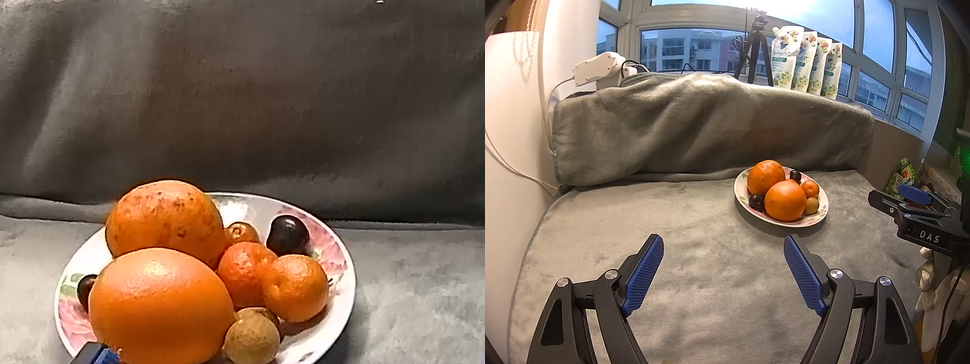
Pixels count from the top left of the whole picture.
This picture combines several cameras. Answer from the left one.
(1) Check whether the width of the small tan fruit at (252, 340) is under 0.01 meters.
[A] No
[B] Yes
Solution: A
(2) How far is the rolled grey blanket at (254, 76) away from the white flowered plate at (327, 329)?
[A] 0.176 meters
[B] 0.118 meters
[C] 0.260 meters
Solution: A
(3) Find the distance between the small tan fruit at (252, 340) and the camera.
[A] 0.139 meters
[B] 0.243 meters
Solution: B
